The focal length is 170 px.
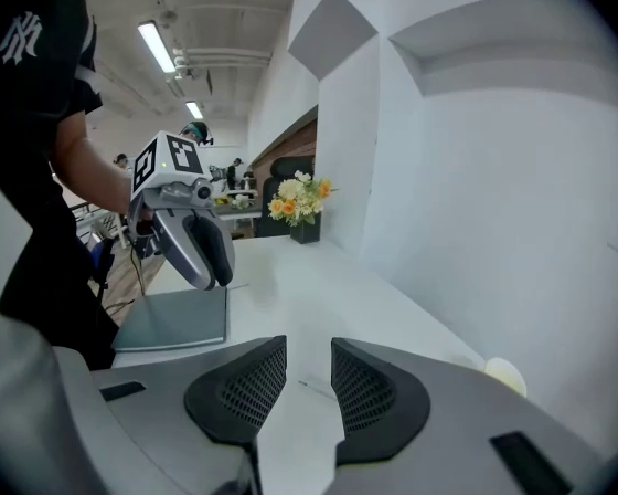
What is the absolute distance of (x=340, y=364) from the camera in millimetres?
90

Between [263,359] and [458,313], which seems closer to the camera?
[263,359]

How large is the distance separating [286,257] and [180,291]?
0.995 feet

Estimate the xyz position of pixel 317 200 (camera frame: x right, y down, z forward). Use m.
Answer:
(0.024, -0.139, 0.484)

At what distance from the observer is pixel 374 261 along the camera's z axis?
21.53 inches

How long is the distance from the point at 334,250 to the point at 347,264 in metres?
0.104

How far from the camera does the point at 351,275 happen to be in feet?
1.437

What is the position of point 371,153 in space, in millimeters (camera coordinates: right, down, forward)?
(173, -265, 419)

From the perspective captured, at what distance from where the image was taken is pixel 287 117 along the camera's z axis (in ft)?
3.887

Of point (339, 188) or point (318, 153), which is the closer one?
point (339, 188)

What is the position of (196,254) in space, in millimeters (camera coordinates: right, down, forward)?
(-119, 7, 158)

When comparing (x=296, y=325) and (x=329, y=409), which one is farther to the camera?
(x=296, y=325)

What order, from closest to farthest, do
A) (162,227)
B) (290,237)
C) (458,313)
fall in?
(162,227) → (458,313) → (290,237)

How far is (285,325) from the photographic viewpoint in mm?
272

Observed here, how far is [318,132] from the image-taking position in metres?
0.683

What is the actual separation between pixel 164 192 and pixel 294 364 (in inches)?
10.75

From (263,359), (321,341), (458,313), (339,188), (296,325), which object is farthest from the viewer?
(339,188)

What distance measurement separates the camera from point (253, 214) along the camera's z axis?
1.350m

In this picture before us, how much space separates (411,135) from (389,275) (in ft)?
1.610

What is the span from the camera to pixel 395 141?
41.0 centimetres

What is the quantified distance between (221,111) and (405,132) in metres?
5.237

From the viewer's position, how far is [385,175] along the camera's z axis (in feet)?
1.441

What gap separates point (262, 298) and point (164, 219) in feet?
0.782
